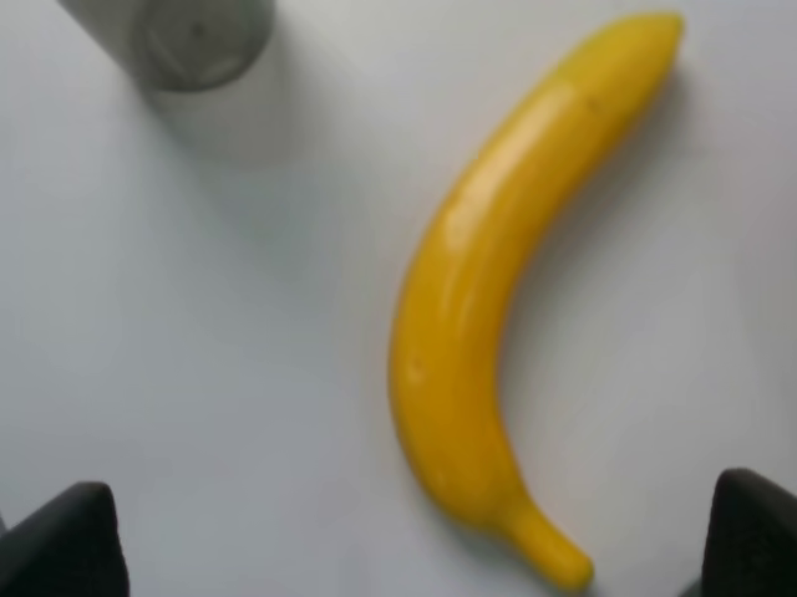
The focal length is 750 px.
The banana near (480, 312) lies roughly 0.119 metres from the fingertips.
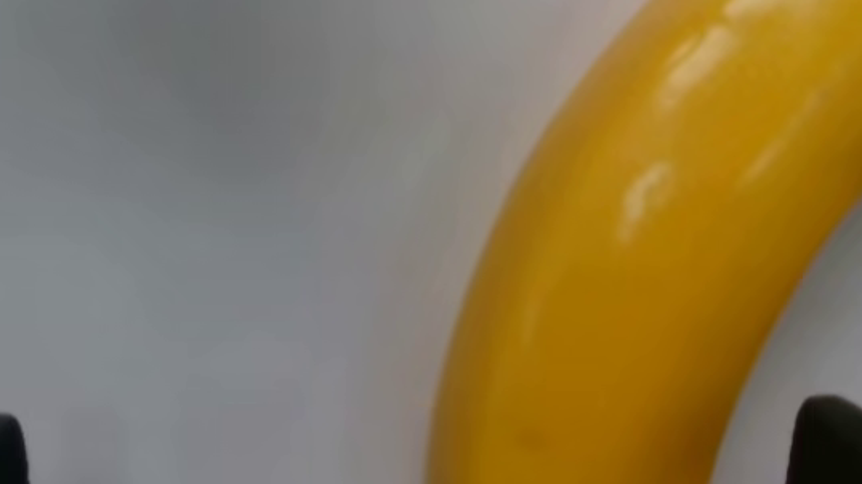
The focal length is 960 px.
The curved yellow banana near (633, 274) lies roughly 0.032 metres from the fingertips.
